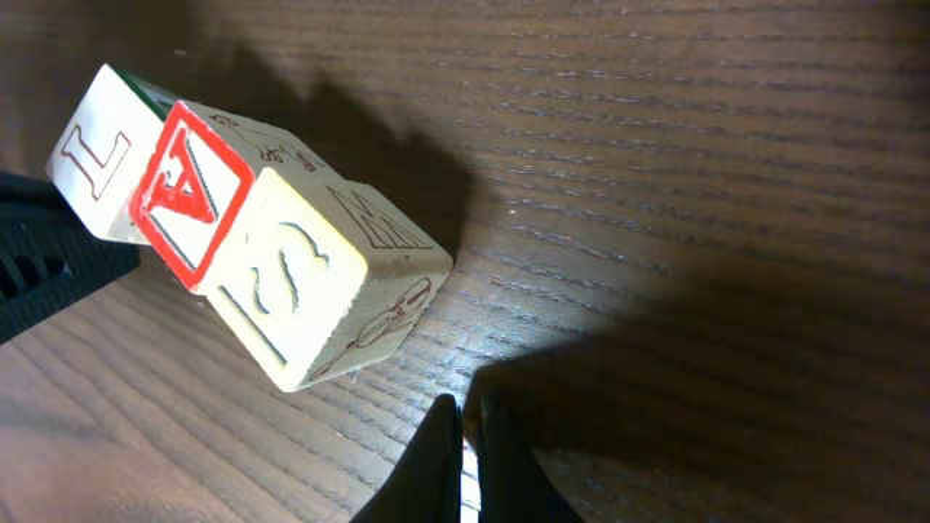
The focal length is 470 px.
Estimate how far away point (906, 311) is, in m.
0.069
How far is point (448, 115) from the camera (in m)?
0.101
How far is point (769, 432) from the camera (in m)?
0.076
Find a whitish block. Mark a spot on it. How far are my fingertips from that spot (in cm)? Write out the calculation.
Where the fingertips would meet: pixel (459, 432), depth ≈ 9.5 cm
Whitish block: pixel (334, 266), depth ≈ 7.4 cm
Forward = object depth - fingertip depth = 7.4 - 9.5 = -2.1 cm
Right of the fingertips ≈ -1.9 cm
Down from the fingertips ≈ -3.4 cm
Distance = √(forward² + right² + down²) = √((-2.1)² + (-1.9)² + (-3.4)²) = 4.4 cm
